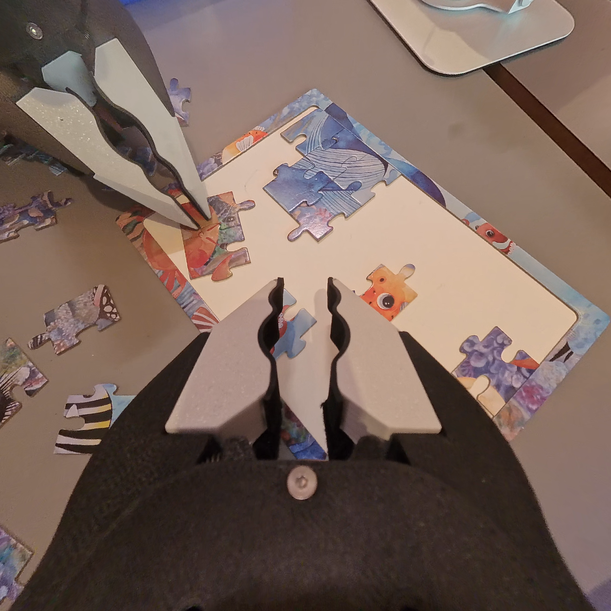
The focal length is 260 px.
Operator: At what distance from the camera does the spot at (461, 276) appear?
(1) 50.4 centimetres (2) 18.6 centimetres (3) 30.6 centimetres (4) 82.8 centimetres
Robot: 2
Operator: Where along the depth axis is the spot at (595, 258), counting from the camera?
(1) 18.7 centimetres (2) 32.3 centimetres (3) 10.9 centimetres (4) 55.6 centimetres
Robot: 1
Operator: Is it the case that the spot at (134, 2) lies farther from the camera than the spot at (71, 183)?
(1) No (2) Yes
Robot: 2
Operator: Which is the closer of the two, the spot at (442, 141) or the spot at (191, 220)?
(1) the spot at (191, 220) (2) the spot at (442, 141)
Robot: 1
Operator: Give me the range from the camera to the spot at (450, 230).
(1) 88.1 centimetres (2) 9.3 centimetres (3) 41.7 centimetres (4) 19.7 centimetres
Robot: 4
